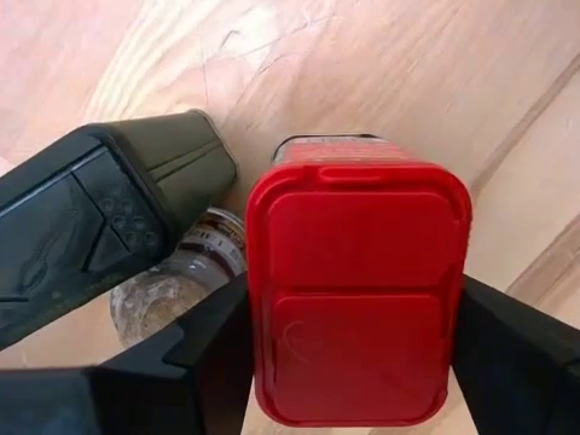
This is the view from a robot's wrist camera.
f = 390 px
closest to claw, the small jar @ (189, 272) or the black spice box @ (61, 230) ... small jar
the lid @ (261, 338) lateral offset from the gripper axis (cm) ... 2.0 to the left
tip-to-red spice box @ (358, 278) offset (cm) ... 0.1 to the right, 1.7 up, 2.4 back
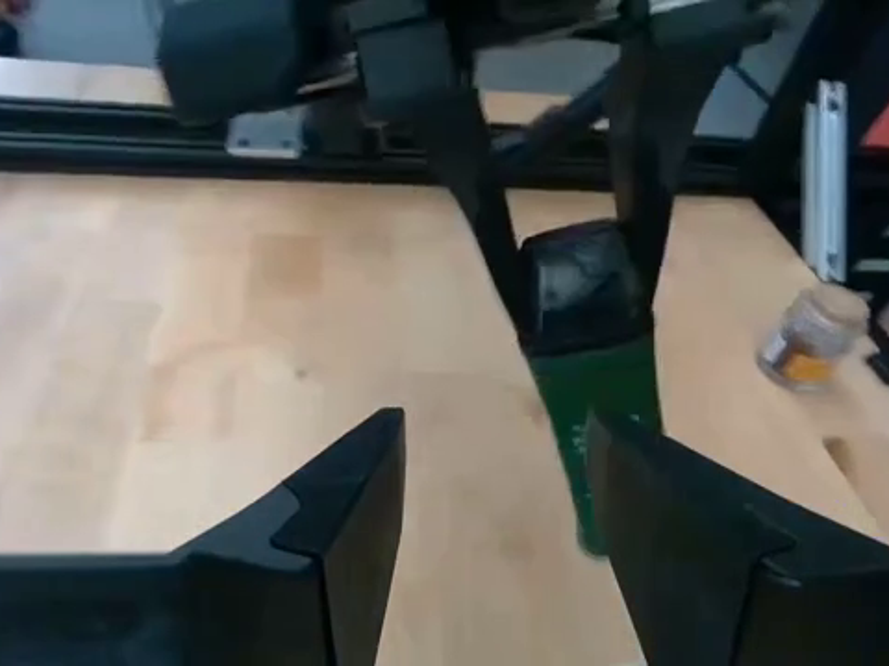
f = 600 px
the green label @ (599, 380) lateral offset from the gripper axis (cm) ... 2.7 to the right
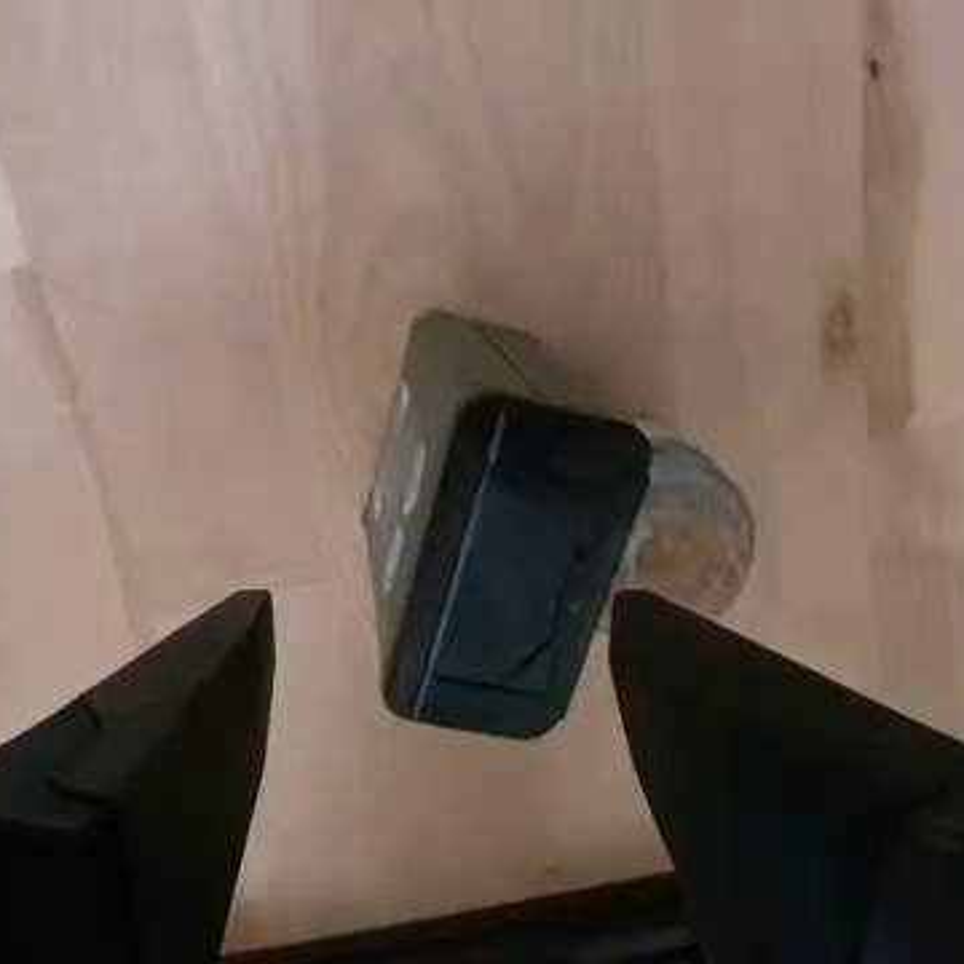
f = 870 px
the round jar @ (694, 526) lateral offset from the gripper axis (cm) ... 5.1 to the right
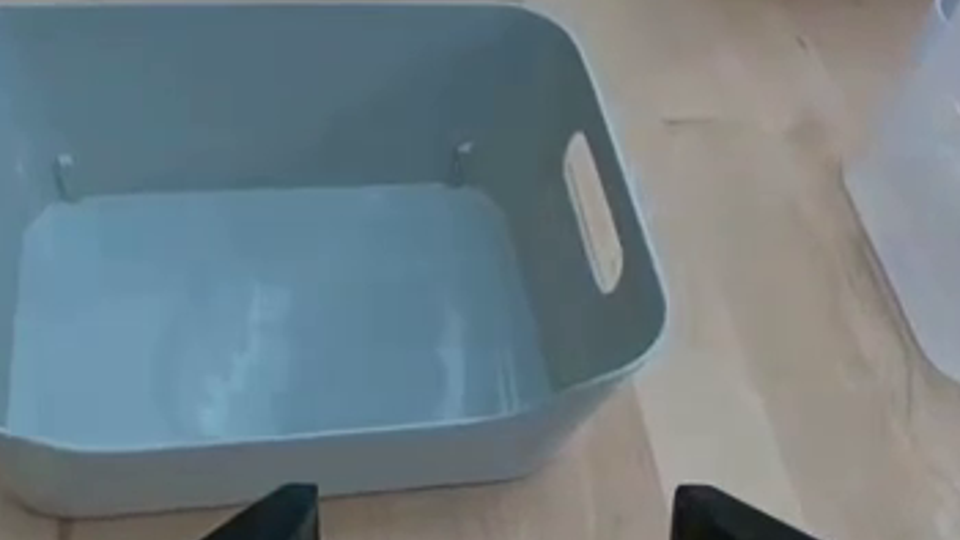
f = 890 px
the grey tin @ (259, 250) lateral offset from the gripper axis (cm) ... 6.7 to the left
